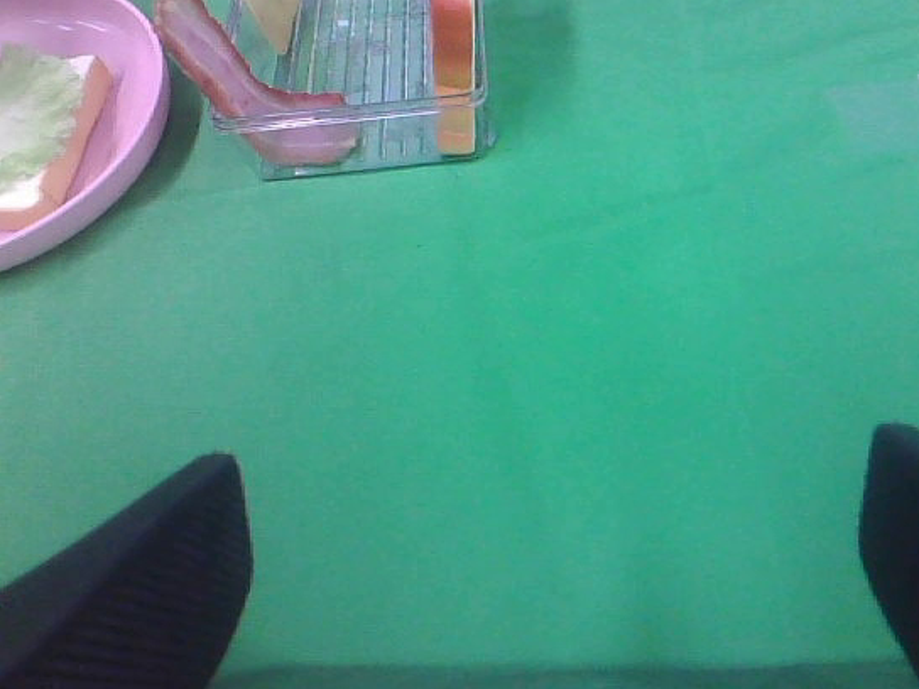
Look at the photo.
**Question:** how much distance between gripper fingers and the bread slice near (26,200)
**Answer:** 383 mm

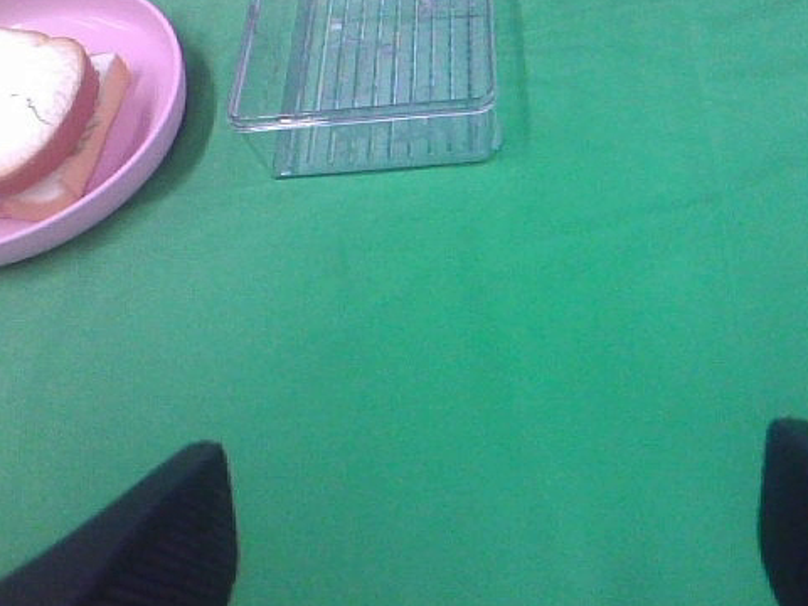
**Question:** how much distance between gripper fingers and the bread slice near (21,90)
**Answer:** 423 mm

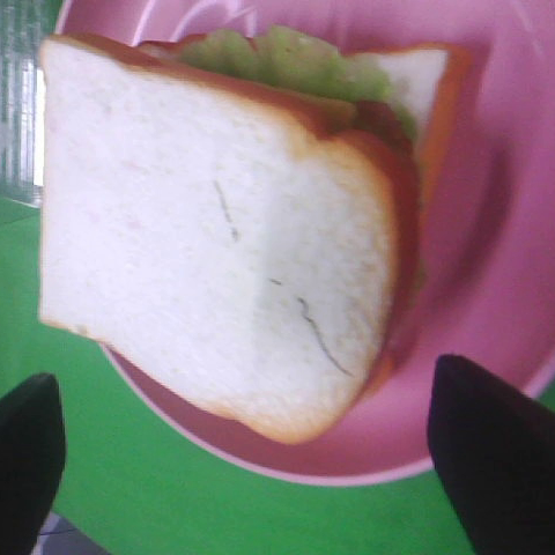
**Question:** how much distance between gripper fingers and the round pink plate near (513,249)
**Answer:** 95 mm

